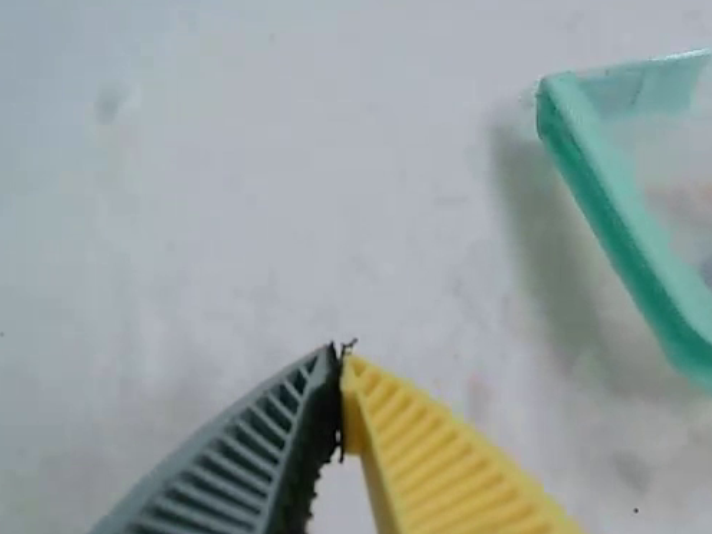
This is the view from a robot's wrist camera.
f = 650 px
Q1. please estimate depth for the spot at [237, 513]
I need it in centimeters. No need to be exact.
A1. 9 cm.

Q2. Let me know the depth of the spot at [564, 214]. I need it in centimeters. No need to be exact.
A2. 22 cm.

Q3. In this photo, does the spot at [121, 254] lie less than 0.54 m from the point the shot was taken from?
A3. Yes.

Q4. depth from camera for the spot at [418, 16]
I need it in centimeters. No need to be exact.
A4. 29 cm.

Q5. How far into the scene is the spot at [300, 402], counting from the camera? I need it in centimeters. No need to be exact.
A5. 11 cm.

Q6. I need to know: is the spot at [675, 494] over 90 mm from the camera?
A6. Yes.

